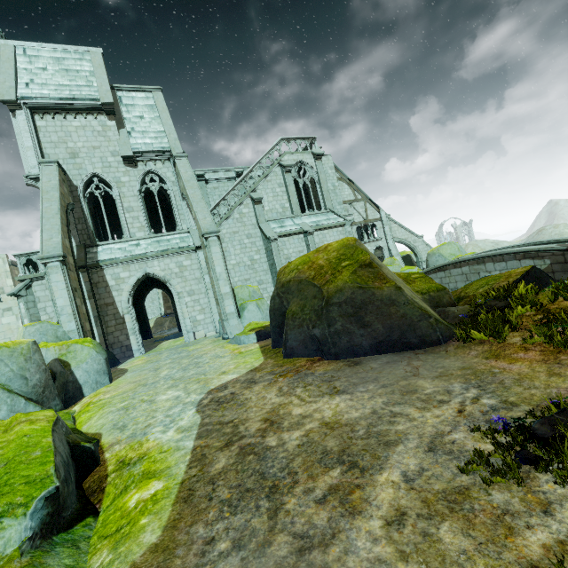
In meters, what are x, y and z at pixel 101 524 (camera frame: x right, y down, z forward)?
(-2.44, 3.21, 3.80)

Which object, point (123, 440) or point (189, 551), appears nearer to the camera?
point (189, 551)

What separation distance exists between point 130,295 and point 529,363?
18.2 m

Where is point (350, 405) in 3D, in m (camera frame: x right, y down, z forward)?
(1.13, 2.07, 4.85)

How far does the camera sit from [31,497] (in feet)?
10.7

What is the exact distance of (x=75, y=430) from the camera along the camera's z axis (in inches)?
235

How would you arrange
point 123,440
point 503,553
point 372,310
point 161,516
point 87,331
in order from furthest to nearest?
point 87,331 → point 372,310 → point 123,440 → point 161,516 → point 503,553

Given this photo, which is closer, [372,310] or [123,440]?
[123,440]

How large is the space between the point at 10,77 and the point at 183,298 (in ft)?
52.5

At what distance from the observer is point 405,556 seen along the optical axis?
2.15 m

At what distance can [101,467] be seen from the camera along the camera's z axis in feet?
17.0

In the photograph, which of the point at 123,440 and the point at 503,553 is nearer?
the point at 503,553

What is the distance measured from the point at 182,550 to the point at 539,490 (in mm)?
3266

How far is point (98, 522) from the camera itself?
3.88 m

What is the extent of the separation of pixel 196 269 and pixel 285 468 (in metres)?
16.5

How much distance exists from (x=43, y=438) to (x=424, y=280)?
33.9 ft

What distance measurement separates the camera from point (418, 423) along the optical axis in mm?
3875

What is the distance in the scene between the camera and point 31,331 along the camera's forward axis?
37.6 ft

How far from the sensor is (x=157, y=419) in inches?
249

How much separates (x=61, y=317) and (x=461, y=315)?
1498cm

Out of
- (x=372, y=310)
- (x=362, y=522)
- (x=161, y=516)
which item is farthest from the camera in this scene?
(x=372, y=310)

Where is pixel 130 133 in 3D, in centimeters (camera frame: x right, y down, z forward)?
(-1018, -1001, 1889)

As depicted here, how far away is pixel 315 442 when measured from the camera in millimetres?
4027
